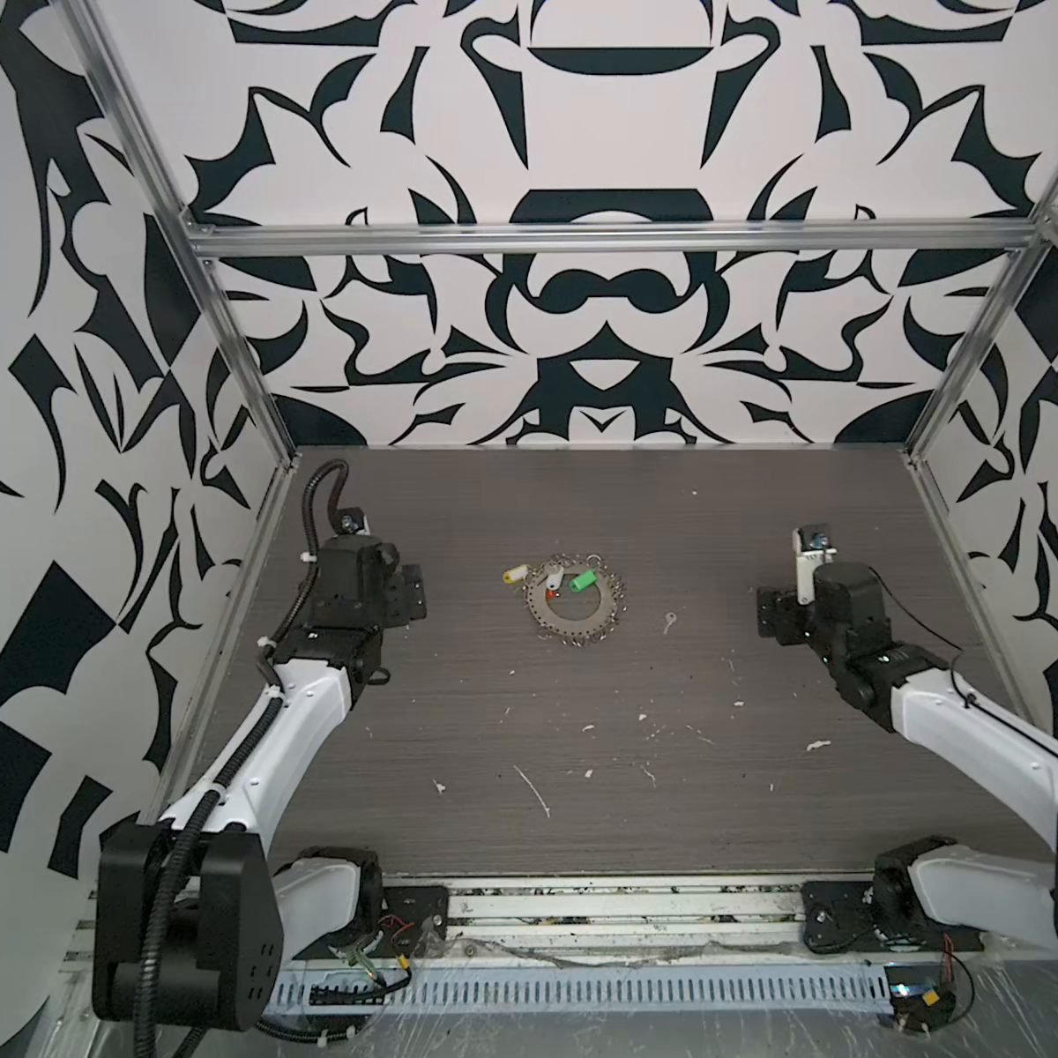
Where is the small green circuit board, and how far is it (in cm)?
(920, 993), 72.1 cm
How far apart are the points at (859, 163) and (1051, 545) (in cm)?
59.1
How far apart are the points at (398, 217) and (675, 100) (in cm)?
40.2
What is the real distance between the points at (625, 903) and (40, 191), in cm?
100.8
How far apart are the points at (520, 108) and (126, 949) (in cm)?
90.4
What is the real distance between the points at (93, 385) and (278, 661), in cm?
46.2
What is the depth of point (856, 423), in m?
1.24
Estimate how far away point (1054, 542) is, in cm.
92.9
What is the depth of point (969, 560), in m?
1.13
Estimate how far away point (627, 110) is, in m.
0.83
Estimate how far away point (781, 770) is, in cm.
86.3
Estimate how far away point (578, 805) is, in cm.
83.9
